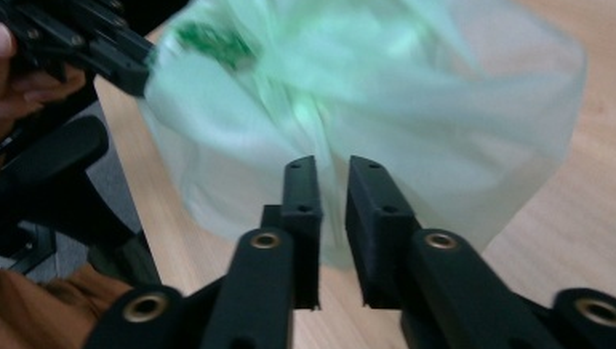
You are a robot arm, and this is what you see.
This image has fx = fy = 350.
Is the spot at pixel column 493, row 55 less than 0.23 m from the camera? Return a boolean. False
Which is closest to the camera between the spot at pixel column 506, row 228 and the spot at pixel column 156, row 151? The spot at pixel column 506, row 228.
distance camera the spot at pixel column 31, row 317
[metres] About 0.303 m.
